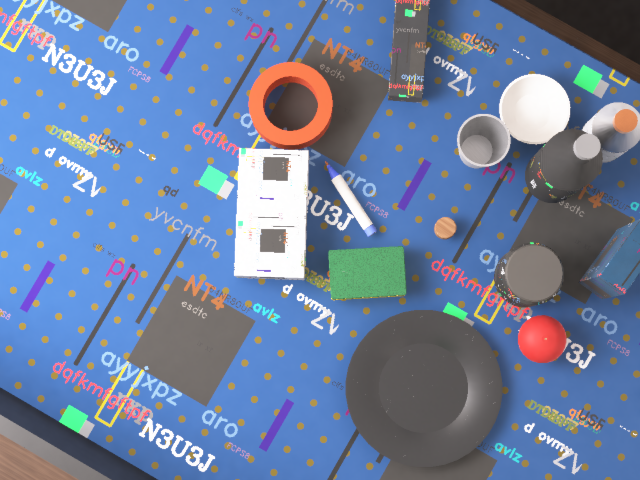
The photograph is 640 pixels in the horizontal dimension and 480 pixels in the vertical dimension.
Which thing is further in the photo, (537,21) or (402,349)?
(537,21)

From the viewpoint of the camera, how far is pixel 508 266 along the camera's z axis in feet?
6.527

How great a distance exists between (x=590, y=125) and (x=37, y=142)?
76.4cm

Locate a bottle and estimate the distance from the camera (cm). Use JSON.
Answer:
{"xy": [564, 165], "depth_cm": 189.6}

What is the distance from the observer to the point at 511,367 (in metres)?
2.100

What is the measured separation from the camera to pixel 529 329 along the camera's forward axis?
6.730 feet

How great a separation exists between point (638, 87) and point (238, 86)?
1.839 ft

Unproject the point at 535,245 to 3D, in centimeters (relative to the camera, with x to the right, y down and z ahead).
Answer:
(28.2, 0.7, 199.1)

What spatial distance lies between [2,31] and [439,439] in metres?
0.837

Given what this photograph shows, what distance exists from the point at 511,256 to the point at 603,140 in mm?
195

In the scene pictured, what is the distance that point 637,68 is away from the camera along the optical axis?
289.9 cm

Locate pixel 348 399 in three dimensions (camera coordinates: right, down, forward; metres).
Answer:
(0.039, 0.219, 2.083)

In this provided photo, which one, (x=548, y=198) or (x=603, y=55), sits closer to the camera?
(x=548, y=198)

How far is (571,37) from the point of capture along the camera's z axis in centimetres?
290.4

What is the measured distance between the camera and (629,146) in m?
1.998

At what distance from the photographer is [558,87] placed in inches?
82.70

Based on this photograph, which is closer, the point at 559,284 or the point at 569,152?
the point at 569,152

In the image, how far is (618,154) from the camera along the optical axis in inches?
80.28
